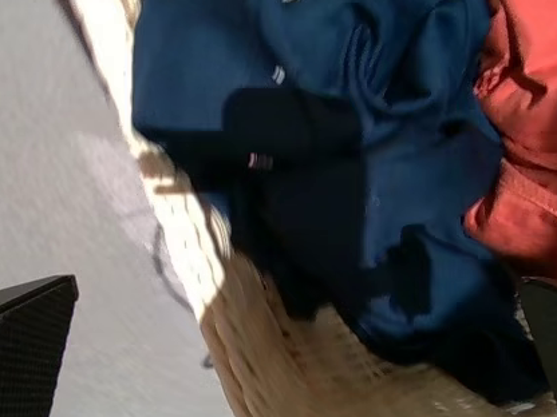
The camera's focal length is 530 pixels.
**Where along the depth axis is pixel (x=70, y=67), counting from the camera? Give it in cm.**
62 centimeters from the camera.

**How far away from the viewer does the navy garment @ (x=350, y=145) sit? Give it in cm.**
Approximately 19 centimeters.

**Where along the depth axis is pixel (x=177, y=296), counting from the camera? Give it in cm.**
Estimated at 62 centimeters.

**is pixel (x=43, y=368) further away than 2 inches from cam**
Yes

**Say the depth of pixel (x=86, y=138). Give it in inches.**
The camera is 24 inches from pixel (x=86, y=138).

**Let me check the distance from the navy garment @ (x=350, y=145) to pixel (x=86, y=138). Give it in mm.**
Straight line: 503 millimeters.

